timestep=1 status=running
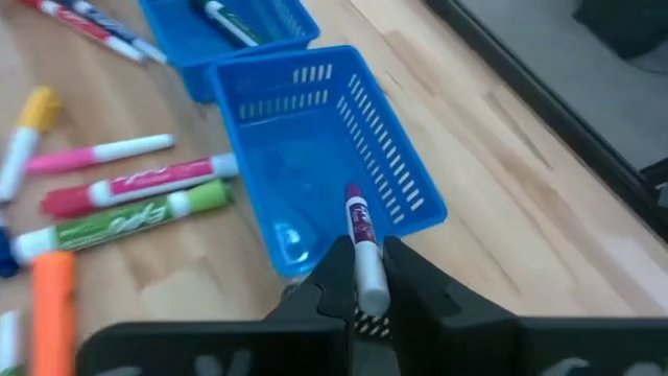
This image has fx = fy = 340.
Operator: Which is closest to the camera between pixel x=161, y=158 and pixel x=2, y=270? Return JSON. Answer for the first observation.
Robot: {"value": "pixel x=2, y=270"}
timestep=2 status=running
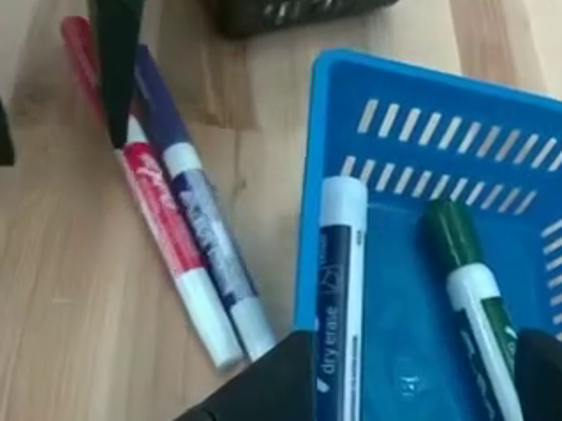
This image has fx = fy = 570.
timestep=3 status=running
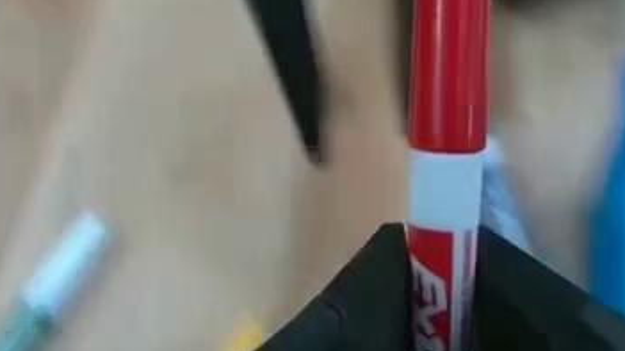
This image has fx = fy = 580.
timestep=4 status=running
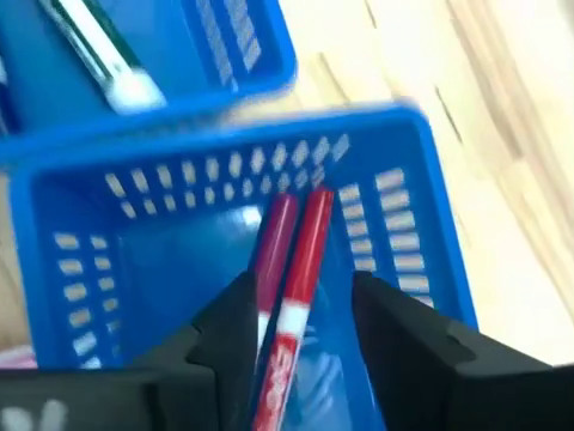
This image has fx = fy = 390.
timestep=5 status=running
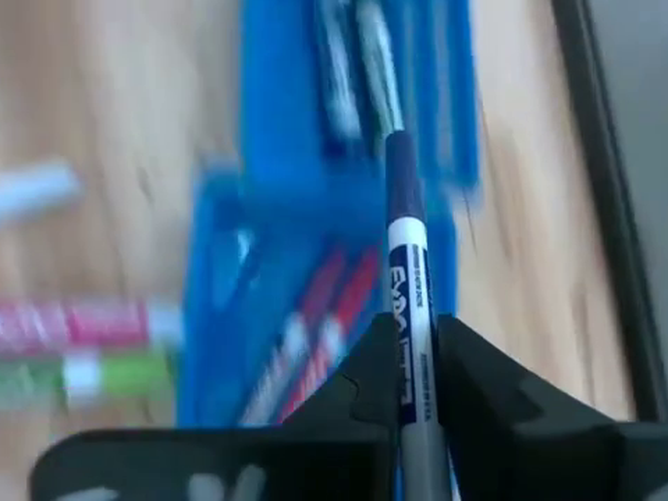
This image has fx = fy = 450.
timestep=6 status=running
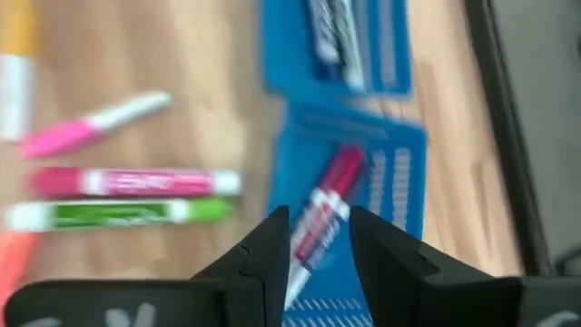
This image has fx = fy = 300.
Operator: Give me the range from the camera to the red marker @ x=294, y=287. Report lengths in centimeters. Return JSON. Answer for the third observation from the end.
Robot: {"value_cm": 14.8}
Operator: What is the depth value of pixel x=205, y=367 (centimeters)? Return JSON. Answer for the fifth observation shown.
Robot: {"value_cm": 21.1}
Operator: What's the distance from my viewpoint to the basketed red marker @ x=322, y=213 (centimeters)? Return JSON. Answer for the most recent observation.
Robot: {"value_cm": 23.1}
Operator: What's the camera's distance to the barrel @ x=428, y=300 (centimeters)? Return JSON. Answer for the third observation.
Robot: {"value_cm": 8.6}
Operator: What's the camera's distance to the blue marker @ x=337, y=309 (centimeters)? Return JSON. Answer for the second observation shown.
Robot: {"value_cm": 16.3}
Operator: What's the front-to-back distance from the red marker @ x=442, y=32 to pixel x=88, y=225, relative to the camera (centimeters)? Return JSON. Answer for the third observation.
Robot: {"value_cm": 11.4}
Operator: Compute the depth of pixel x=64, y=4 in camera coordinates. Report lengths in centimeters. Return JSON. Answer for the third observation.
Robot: {"value_cm": 23.4}
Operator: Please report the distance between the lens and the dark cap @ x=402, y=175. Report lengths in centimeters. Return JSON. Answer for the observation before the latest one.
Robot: {"value_cm": 11.9}
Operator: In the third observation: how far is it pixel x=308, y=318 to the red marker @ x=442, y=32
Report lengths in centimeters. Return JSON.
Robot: {"value_cm": 4.2}
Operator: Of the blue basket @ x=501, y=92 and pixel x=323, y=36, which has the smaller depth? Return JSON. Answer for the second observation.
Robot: {"value": "blue basket @ x=501, y=92"}
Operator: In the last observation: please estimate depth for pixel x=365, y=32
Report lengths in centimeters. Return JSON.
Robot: {"value_cm": 25.5}
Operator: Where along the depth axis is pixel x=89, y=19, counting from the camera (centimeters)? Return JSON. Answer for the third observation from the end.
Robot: {"value_cm": 13.1}
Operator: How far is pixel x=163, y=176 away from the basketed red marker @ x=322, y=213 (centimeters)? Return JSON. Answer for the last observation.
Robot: {"value_cm": 11.9}
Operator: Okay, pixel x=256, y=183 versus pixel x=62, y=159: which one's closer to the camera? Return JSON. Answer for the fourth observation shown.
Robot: {"value": "pixel x=62, y=159"}
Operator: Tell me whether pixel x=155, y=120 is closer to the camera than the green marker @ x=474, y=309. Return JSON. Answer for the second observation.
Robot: {"value": false}
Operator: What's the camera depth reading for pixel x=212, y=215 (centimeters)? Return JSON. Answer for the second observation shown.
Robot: {"value_cm": 19.2}
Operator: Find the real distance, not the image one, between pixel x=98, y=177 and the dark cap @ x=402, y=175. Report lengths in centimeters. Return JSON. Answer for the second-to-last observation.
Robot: {"value_cm": 14.7}
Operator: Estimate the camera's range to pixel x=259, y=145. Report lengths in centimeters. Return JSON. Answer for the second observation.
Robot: {"value_cm": 21.8}
